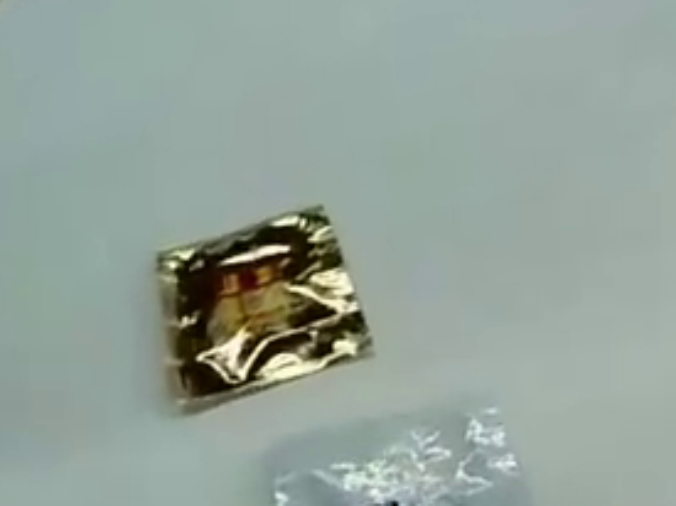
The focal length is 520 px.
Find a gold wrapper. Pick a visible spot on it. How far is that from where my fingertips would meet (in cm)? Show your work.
Where the fingertips would meet: pixel (386, 503), depth ≈ 12.4 cm
Gold wrapper: pixel (264, 310), depth ≈ 16.1 cm
Ahead = object depth - fingertip depth = 16.1 - 12.4 = 3.7 cm
Right of the fingertips ≈ -3.9 cm
Down from the fingertips ≈ -4.8 cm
Total distance = √(ahead² + right² + down²) = √(3.7² + (-3.9)² + (-4.8)²) = 7.2 cm
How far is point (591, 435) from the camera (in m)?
0.136
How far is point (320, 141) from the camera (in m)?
0.205
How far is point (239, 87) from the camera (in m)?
0.232
